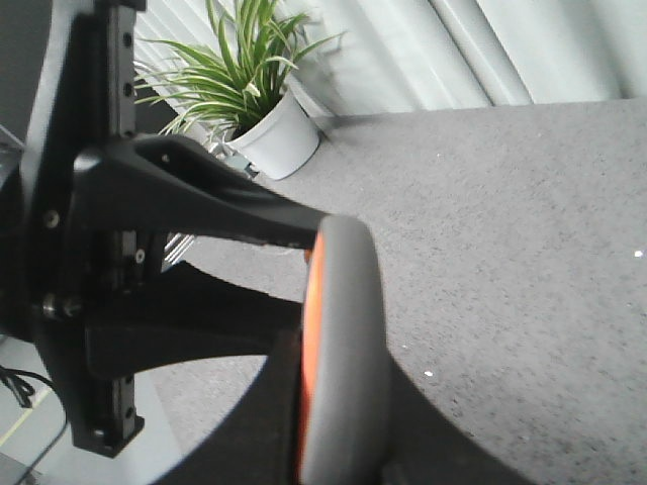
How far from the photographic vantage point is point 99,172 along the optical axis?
13.8cm

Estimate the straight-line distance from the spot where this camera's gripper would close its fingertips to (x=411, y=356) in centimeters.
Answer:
38.4

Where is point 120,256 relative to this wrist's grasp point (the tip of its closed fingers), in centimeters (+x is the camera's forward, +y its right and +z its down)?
(3.7, -6.5, -2.4)

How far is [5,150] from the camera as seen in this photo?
0.156m

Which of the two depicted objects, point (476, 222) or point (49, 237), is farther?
point (476, 222)

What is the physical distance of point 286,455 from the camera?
68mm

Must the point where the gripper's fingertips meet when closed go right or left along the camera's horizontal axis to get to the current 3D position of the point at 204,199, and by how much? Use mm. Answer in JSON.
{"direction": "left", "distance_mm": 34}

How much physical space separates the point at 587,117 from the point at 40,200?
22.86 inches

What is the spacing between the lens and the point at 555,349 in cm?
39.7

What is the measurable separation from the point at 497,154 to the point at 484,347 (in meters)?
0.283

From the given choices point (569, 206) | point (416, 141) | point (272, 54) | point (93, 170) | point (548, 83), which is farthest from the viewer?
point (272, 54)

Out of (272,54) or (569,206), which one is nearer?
(569,206)

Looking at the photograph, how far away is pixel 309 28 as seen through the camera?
2.889ft

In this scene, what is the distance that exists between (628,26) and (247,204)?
20.92 inches

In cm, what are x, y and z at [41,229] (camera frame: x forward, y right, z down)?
(14.6, -8.3, -0.1)

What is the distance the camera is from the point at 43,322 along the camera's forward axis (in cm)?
15.3

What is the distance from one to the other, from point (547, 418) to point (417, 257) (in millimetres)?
250

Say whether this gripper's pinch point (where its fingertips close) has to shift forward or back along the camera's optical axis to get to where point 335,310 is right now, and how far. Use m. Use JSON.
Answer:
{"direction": "back", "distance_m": 0.043}

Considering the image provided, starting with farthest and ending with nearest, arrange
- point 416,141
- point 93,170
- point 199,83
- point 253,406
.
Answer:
point 199,83, point 416,141, point 93,170, point 253,406

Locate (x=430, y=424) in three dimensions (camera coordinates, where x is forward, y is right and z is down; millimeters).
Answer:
(75, 15, 29)

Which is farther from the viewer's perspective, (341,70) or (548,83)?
(341,70)

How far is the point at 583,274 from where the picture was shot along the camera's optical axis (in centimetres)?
42.9

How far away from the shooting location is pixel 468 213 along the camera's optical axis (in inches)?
22.82

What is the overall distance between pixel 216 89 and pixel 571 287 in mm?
853

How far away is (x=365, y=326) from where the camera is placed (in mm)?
74

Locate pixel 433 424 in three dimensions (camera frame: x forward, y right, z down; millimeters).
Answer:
(75, 16, 29)

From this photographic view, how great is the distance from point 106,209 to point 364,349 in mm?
101
